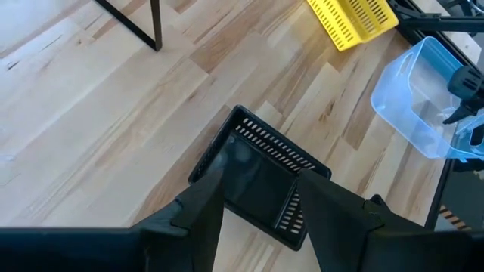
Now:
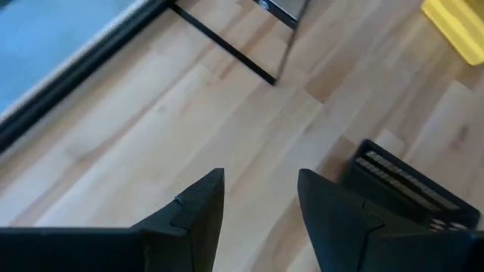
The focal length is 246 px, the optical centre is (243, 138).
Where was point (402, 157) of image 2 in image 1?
[279, 127]
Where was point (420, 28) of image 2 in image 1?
[302, 13]
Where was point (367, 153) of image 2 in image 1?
[243, 121]
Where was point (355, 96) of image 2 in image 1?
[241, 69]
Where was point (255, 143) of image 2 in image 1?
[133, 109]
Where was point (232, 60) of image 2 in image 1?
[110, 19]
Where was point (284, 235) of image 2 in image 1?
[161, 202]
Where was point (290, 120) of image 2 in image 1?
[173, 88]
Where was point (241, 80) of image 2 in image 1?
[120, 42]
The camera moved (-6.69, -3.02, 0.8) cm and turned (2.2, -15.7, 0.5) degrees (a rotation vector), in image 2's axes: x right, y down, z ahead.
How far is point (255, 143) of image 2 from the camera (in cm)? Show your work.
Same point in image 1: (133, 109)
Lens distortion: small
With the camera's turn undone = (133, 109) rotated by (-2.2, 15.7, -0.5) degrees = (207, 121)
Shift in x = 207 - 255 = -48 px
Pixels from centre = 207 - 243 = -36 px
Depth = (focal length * move right - pixels from centre * move ahead) / shift = (246 * (-6.69) - (-36) * 0.8) / (-48) = (-1645.74 - (-28.8)) / (-48) = -1616.94 / (-48) = 33.7 cm
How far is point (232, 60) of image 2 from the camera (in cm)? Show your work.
Same point in image 1: (110, 19)
Lens distortion: small
With the camera's turn undone = (110, 19) rotated by (-2.2, 15.7, -0.5) degrees = (188, 42)
Shift in x = 188 - 232 = -44 px
Pixels from centre = 188 - 243 = -55 px
Depth = (focal length * move right - pixels from centre * move ahead) / shift = (246 * (-6.69) - (-55) * 0.8) / (-44) = (-1645.74 - (-44)) / (-44) = -1601.74 / (-44) = 36.4 cm
